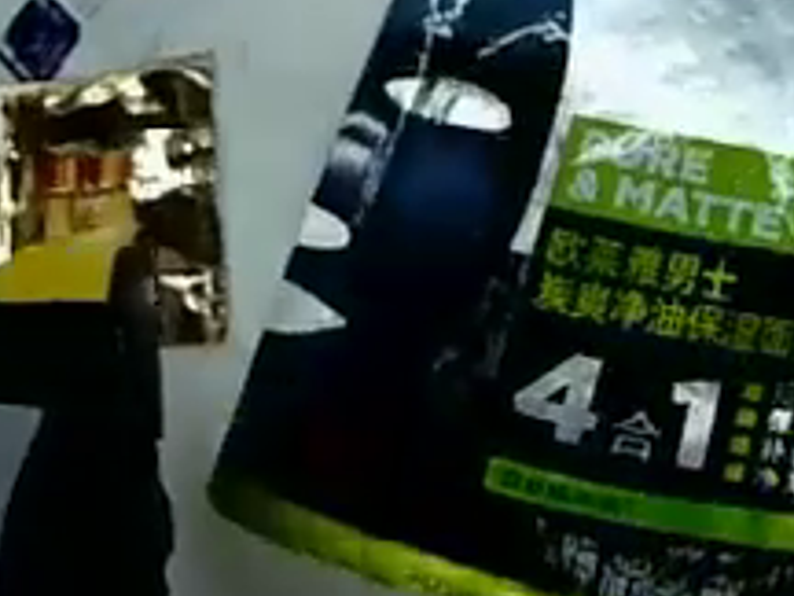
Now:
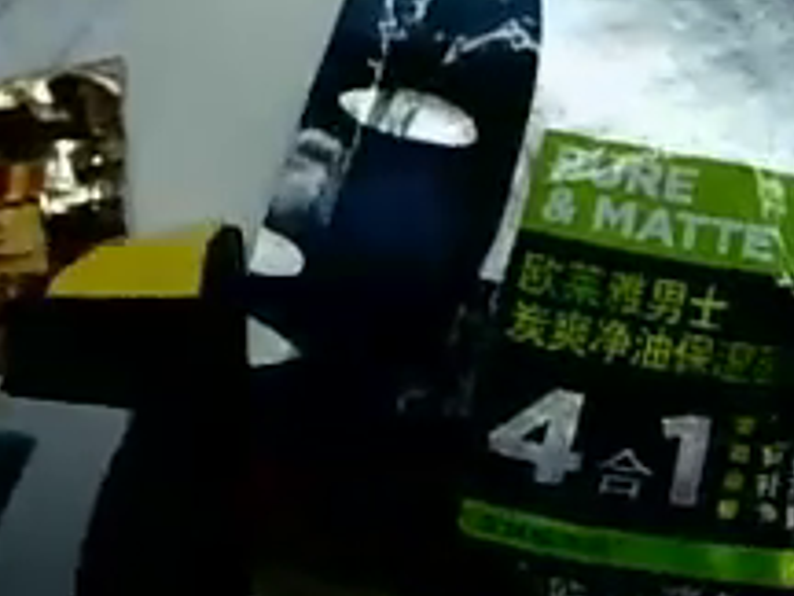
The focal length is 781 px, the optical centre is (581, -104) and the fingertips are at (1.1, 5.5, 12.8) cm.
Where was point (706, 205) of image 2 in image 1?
[719, 185]
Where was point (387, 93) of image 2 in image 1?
[430, 82]
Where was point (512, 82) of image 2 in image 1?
[544, 72]
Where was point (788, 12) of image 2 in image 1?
out of view
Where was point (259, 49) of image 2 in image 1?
[316, 43]
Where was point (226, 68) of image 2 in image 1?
[288, 61]
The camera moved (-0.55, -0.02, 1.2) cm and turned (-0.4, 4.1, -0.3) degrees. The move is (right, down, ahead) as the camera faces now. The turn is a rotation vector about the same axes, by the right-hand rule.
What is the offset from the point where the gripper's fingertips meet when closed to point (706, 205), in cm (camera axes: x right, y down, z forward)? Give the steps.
Same point in image 1: (719, 185)
Lens distortion: large, but it mostly cancels out here
With the camera's turn undone = (719, 185) rotated by (0.4, -4.1, 0.3) degrees = (660, 177)
Shift in x = 660 - 706 = -46 px
Pixels from centre = 660 - 581 = 79 px
Depth = (focal length · move right - pixels from centre · move ahead) / shift = (781 · (-0.55) - 79 · 1.2) / (-46) = (-429.55 - 94.8) / (-46) = -524.35 / (-46) = 11.4 cm
Right of the camera ≈ 1.9 cm
Down from the camera ≈ 4.8 cm
Offset = (right, down, depth) - fingertips = (1.9, 4.8, 11.4) - (1.1, 5.5, 12.8) = (0.8, -0.7, -1.4) cm
Between the fingers? yes
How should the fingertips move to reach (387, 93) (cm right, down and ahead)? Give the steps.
Same point in image 1: (430, 82)
Lens distortion: too large to triangulate
Depth by eye ≈ 13.3 cm
Right of the camera ≈ -3.5 cm
Down from the camera ≈ 3.5 cm
Offset = (right, down, depth) - fingertips = (-3.5, 3.5, 13.3) - (1.1, 5.5, 12.8) = (-4.6, -2.0, 0.5) cm
Between the fingers? no
